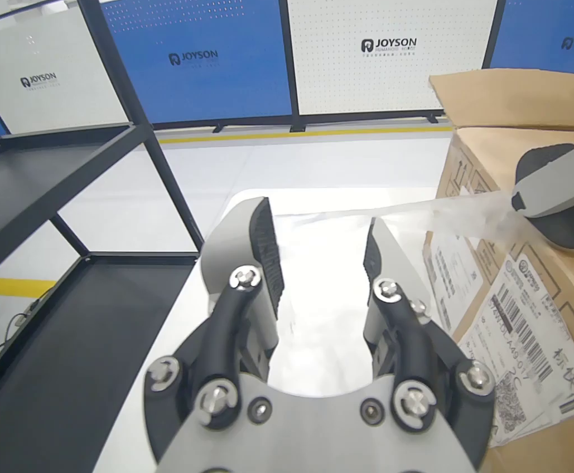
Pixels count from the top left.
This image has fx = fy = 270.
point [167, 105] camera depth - 2.49 m
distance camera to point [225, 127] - 2.68 m
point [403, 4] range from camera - 1.72 m
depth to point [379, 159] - 1.94 m
